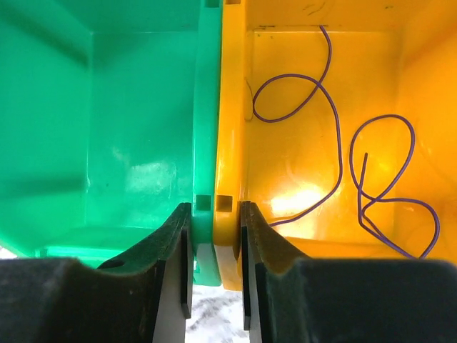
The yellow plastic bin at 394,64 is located 161 millimetres from the end effector's fingertips.
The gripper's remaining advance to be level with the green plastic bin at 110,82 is 119 millimetres.
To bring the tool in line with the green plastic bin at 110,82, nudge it left.
